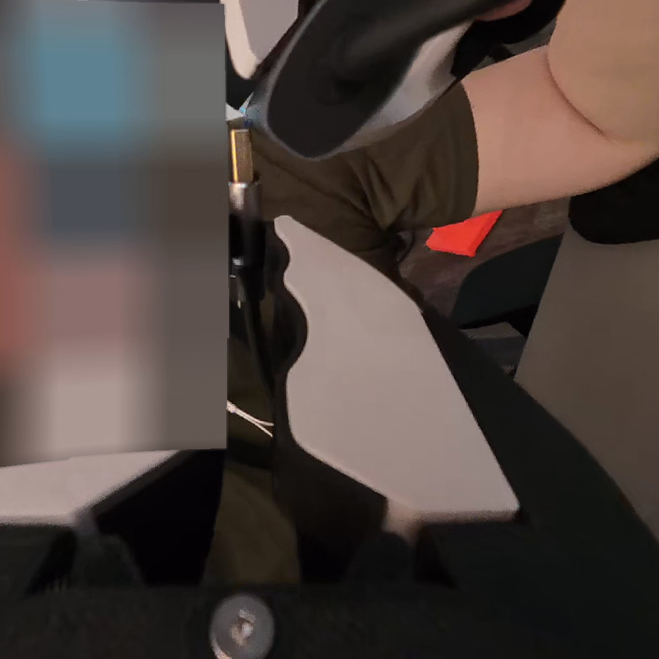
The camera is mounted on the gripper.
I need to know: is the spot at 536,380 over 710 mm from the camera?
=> nope
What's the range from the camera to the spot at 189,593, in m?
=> It's about 0.06 m away.
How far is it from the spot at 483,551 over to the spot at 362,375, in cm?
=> Best guess: 3 cm.
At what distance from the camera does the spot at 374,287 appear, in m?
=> The depth is 0.10 m.
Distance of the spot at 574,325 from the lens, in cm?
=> 39 cm or so.
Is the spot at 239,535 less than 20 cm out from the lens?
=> nope
